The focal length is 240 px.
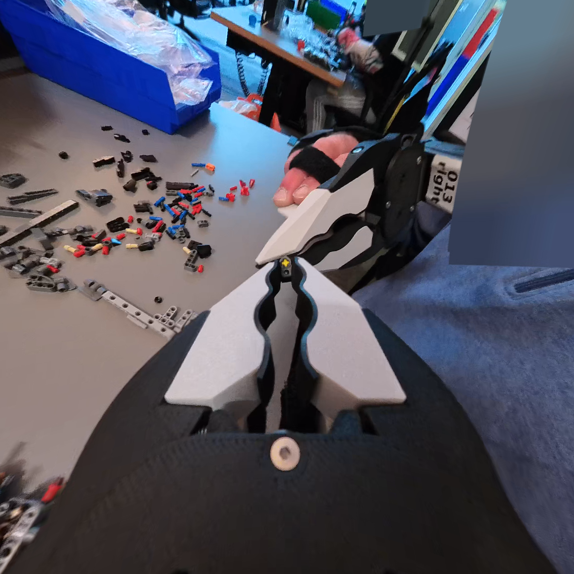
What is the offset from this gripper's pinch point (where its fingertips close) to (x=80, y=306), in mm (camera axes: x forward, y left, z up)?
(96, 213, -35)

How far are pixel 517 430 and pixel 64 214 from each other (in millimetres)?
487

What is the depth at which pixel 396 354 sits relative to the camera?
0.08 metres

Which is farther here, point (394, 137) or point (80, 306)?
point (80, 306)

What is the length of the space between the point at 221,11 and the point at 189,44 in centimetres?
124.8

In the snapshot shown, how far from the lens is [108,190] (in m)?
0.34

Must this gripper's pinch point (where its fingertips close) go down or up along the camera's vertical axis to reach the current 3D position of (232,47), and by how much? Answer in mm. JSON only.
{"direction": "up", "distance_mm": 1359}

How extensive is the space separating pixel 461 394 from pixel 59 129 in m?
0.63

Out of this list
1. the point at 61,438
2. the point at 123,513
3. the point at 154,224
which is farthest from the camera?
the point at 154,224

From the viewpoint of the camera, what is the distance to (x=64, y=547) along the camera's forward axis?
0.126 feet

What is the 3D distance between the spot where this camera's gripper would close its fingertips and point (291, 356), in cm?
17.3

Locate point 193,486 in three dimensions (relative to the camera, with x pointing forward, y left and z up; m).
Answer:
(0.045, 0.017, -0.037)

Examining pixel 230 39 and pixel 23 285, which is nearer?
pixel 23 285

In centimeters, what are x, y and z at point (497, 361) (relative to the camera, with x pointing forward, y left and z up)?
(18.7, -16.4, -5.8)

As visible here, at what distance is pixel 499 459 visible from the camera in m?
0.16

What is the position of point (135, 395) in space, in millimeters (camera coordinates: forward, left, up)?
(64, 40, -29)

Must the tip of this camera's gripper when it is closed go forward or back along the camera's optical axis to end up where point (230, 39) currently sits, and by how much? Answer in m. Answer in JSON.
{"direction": "forward", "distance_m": 1.192}

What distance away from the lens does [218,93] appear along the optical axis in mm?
550

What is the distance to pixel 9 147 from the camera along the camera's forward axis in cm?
32.8

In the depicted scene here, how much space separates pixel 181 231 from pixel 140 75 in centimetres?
28.4

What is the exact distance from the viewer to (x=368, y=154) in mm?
158

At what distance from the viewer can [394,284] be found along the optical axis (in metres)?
0.34

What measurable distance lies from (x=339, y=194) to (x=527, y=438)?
199mm

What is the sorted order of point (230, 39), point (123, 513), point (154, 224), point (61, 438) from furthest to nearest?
point (230, 39) > point (154, 224) > point (61, 438) > point (123, 513)

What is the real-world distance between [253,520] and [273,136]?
70.2 cm

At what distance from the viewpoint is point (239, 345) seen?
79 mm

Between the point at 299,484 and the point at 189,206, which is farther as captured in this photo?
the point at 189,206
